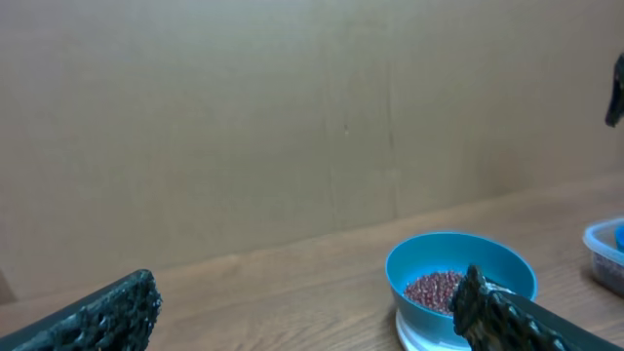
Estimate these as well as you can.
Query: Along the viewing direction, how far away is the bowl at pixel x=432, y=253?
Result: around 46.8 centimetres
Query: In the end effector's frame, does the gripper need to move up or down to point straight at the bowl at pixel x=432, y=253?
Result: down
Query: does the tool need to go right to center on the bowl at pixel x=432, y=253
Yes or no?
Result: yes
